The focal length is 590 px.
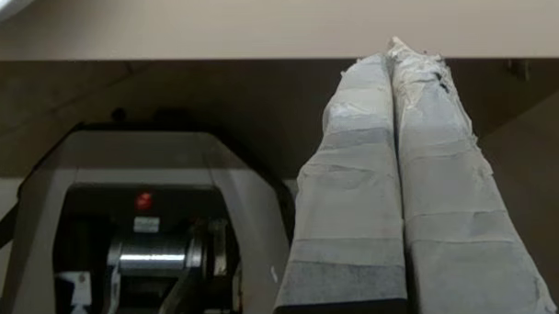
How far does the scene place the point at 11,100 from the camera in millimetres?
1359

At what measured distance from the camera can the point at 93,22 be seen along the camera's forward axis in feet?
0.964

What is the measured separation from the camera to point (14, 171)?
4.563 feet

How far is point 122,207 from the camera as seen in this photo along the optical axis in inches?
42.87

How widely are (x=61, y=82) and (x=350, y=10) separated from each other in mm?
1183

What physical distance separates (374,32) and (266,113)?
1055 millimetres

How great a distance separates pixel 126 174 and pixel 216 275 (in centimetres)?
25.1

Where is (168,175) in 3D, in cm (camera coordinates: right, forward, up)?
(-18.8, 106.7, -3.1)

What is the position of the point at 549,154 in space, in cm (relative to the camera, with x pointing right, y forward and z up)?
(18.4, 38.5, 0.1)

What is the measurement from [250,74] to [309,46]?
3.343 feet

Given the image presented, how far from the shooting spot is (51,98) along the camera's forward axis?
135.2 cm

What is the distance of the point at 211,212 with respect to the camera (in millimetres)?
1080

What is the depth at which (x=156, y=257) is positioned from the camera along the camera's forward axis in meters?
1.119

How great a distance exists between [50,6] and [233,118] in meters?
1.045

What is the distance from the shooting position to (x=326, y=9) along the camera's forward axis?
0.280 m

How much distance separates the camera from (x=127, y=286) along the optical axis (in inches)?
43.93

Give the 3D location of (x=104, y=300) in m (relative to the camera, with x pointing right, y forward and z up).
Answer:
(-0.306, 1.120, -0.254)
